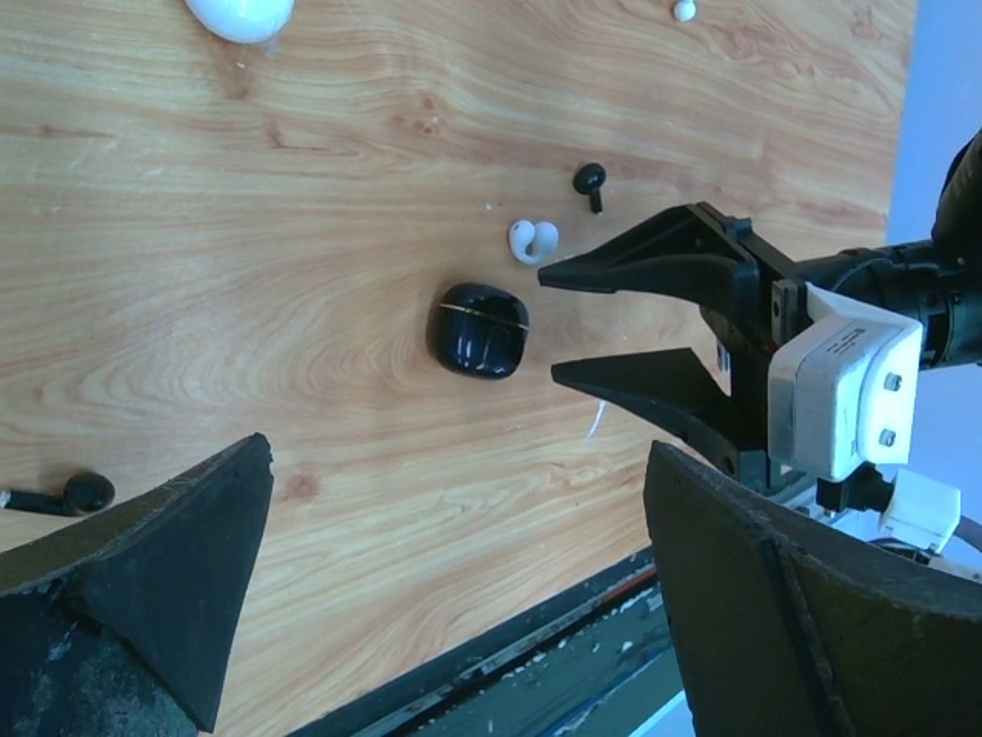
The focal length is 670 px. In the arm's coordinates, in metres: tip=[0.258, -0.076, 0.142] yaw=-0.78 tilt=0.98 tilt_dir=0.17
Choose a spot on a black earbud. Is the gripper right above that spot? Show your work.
Black earbud: at (590, 179)
Going straight down, the gripper lands at: (215, 375)
Gap right in the image ≈ 0.210 m
Gap up in the image ≈ 0.092 m
Image right, in the arm's axes = (cos(yaw), sin(yaw)) = (cos(-0.78), sin(-0.78)) = (0.711, -0.703)
Image up, in the arm's axes = (-sin(yaw), cos(yaw)) = (0.703, 0.711)
Move = gap right × image right + gap up × image up = 0.210 × (0.711, -0.703) + 0.092 × (0.703, 0.711) = (0.214, -0.082) m
Target = tip + move = (0.258, -0.076) + (0.214, -0.082) = (0.472, -0.158) m
Distance to move = √(0.214² + (-0.082)²) = 0.229 m
Lined up (within 0.02 m)? 0.229 ≥ 0.02, so no
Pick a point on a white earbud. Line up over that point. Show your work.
White earbud: at (531, 239)
Going straight down, the gripper lands at: (215, 375)
Gap right in the image ≈ 0.163 m
Gap up in the image ≈ 0.057 m
Image right, in the arm's axes = (cos(yaw), sin(yaw)) = (cos(-0.78), sin(-0.78)) = (0.711, -0.703)
Image up, in the arm's axes = (-sin(yaw), cos(yaw)) = (0.703, 0.711)
Move = gap right × image right + gap up × image up = 0.163 × (0.711, -0.703) + 0.057 × (0.703, 0.711) = (0.156, -0.074) m
Target = tip + move = (0.258, -0.076) + (0.156, -0.074) = (0.414, -0.150) m
Distance to move = √(0.156² + (-0.074)²) = 0.173 m
Lined up to begin with (within 0.02 m)? 0.173 ≥ 0.02, so no
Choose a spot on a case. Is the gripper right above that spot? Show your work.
Case: at (482, 331)
Going straight down, the gripper lands at: (215, 375)
Gap right in the image ≈ 0.119 m
Gap up in the image ≈ 0.012 m
Image right, in the arm's axes = (cos(yaw), sin(yaw)) = (cos(-0.78), sin(-0.78)) = (0.711, -0.703)
Image up, in the arm's axes = (-sin(yaw), cos(yaw)) = (0.703, 0.711)
Move = gap right × image right + gap up × image up = 0.119 × (0.711, -0.703) + 0.012 × (0.703, 0.711) = (0.093, -0.075) m
Target = tip + move = (0.258, -0.076) + (0.093, -0.075) = (0.351, -0.151) m
Distance to move = √(0.093² + (-0.075)²) = 0.119 m
Lined up (within 0.02 m)? 0.119 ≥ 0.02, so no
